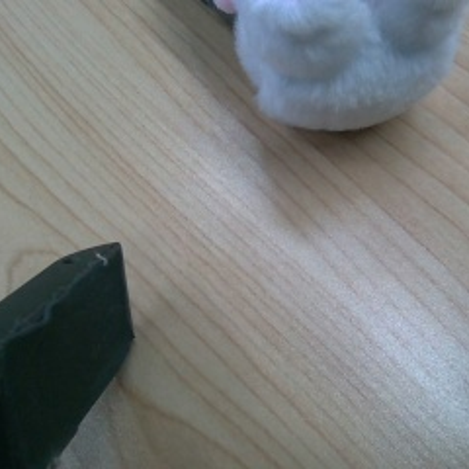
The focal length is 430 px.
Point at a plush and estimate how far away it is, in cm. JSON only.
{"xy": [344, 59], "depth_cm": 8.6}
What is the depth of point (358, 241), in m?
0.11
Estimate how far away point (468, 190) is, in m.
0.11
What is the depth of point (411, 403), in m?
0.09
